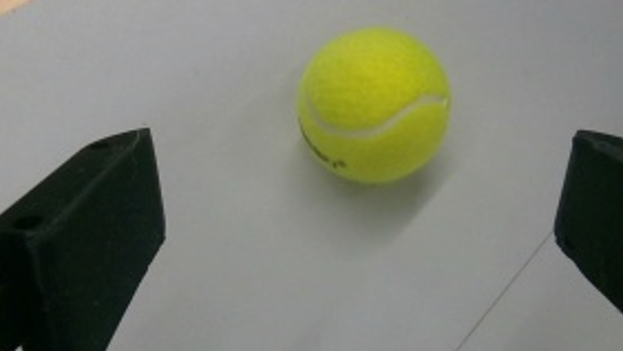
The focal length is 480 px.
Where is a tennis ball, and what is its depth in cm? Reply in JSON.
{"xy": [372, 98], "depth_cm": 18.0}
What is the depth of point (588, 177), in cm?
8.9
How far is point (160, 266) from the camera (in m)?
0.20
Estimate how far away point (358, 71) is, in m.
0.18
